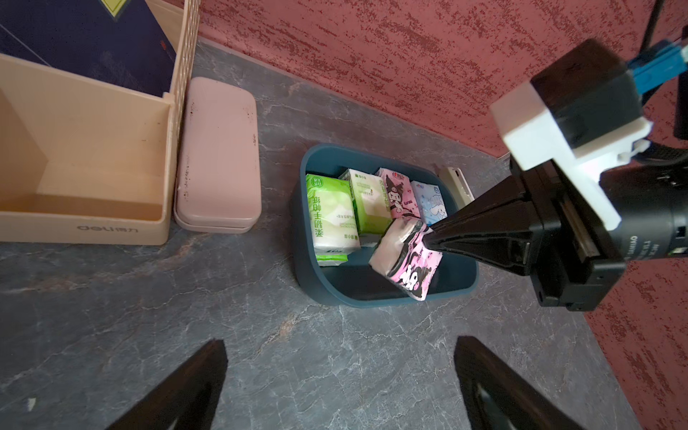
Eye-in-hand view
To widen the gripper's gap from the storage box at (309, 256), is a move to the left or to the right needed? right
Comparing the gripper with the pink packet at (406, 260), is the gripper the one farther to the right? no
